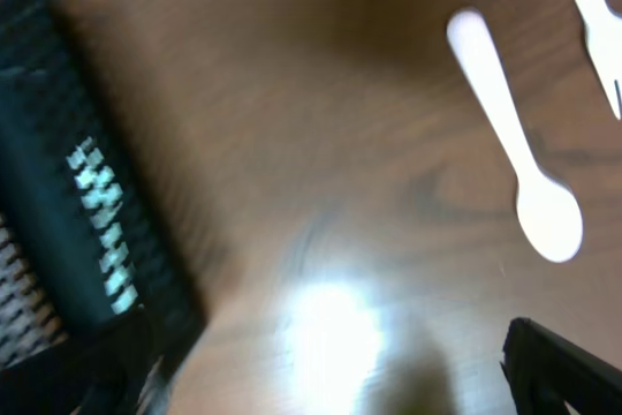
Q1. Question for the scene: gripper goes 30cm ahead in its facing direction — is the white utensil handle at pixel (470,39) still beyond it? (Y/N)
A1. N

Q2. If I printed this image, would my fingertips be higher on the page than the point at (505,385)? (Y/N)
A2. Y

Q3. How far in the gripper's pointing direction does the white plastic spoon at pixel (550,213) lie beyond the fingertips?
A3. 0.136m

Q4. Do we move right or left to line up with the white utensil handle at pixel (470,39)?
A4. right

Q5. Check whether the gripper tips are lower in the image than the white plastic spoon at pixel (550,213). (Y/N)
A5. Y

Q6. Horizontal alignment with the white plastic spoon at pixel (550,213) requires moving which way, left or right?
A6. right

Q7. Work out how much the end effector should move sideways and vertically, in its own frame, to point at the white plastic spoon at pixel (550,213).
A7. 0.137m right / 0.029m down

